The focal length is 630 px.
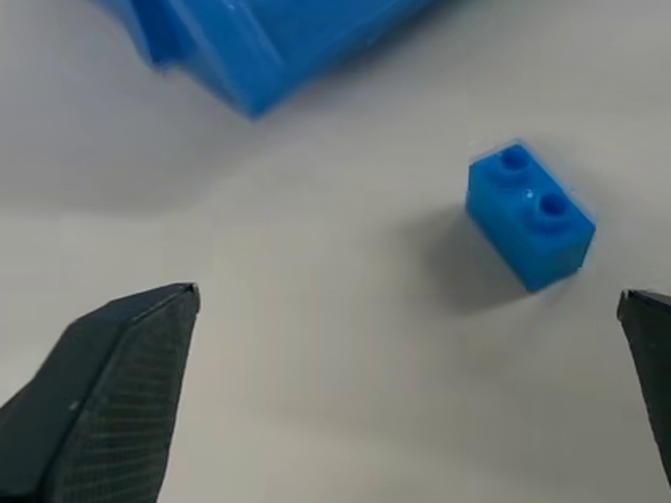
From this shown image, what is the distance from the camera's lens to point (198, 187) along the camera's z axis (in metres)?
0.195

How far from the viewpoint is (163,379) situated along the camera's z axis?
0.280ft

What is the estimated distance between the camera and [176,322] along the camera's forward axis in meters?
0.092

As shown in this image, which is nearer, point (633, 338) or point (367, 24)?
point (633, 338)

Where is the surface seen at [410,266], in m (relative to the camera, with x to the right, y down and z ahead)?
(0.020, 0.004, 0.167)

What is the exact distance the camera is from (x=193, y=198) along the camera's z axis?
0.632 ft

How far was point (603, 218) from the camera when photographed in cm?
16.6

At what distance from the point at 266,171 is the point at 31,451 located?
142mm

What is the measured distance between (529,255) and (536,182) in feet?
0.062

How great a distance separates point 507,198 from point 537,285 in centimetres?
2.3

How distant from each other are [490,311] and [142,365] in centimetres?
10.1

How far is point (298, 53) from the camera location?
0.171 meters

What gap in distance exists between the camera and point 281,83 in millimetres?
170

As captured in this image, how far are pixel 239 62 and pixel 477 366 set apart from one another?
0.098m

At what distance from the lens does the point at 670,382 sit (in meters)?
0.083

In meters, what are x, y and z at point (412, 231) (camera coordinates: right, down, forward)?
(0.021, -0.005, 0.174)

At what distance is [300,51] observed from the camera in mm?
171

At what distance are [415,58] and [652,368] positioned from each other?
0.497 feet

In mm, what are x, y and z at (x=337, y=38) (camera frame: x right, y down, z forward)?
(1, -59, 175)
